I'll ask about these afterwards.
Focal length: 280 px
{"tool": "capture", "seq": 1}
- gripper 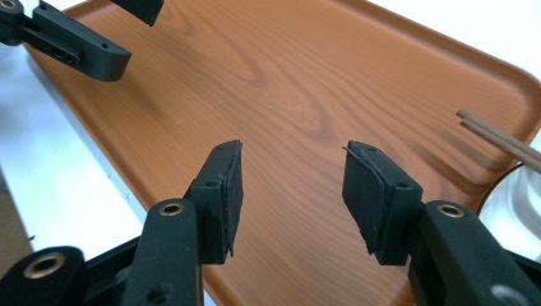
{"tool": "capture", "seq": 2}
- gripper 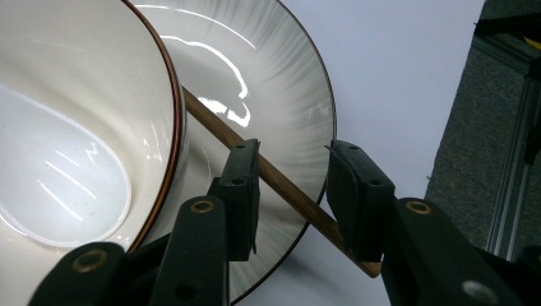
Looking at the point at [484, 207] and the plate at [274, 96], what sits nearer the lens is the plate at [274, 96].
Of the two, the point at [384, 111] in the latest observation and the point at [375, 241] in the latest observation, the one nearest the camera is the point at [375, 241] in the latest observation.
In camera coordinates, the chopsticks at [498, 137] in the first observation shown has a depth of 16.5 cm.
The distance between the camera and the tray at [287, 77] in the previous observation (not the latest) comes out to 23.0 cm.
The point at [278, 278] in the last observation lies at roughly 14.0 cm from the camera.
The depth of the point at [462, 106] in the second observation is 90.7 cm.
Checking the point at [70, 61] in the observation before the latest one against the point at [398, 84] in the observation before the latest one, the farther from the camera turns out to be the point at [398, 84] in the observation before the latest one.
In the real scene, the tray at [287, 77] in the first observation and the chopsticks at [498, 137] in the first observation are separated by 14.8 cm, point to point.
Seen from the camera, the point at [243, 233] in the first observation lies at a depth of 16.1 cm.
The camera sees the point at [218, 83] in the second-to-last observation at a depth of 22.9 cm.
